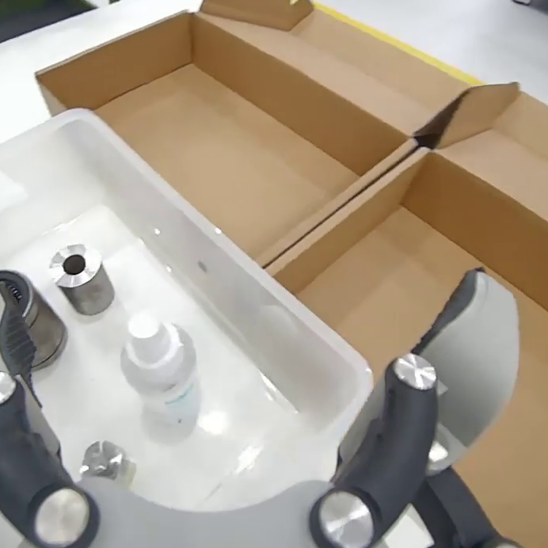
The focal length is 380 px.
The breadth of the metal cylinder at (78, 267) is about 3 cm.
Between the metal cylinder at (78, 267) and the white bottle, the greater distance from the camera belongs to the metal cylinder.
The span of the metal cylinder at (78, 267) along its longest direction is 6 cm.
